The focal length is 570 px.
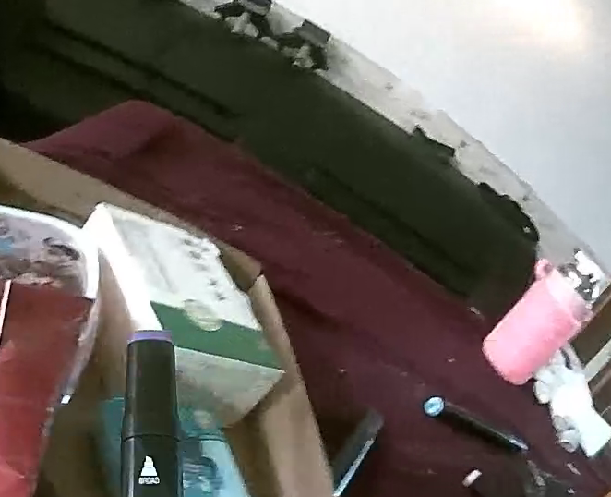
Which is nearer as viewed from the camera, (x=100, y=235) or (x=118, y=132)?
(x=100, y=235)

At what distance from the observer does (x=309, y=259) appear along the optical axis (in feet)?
1.759

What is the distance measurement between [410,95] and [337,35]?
0.299 meters

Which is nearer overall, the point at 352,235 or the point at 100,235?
the point at 100,235

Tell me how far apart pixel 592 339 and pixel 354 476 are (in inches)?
74.08

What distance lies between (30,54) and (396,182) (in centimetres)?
109.8

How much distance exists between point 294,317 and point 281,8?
1.540m

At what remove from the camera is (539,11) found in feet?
5.726

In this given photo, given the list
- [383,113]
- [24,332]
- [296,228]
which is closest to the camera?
[24,332]

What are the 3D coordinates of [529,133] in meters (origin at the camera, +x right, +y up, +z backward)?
(0.809, 0.445, -1.897)

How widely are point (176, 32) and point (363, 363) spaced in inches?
53.89

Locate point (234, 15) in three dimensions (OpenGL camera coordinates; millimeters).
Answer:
(-167, 731, -1655)

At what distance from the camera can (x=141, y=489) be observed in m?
0.105

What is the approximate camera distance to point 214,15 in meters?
1.667

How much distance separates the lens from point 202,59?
1544 millimetres

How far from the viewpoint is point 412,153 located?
1710mm

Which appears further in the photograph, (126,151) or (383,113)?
(383,113)

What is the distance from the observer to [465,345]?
0.666 meters

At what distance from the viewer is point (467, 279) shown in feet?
5.940

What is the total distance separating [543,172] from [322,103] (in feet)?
2.857

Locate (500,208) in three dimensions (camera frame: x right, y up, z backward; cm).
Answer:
(68.9, 17.3, -191.9)

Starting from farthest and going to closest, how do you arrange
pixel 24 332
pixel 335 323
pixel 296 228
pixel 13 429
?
pixel 296 228 > pixel 335 323 > pixel 24 332 > pixel 13 429

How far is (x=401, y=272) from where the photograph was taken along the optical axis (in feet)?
2.339
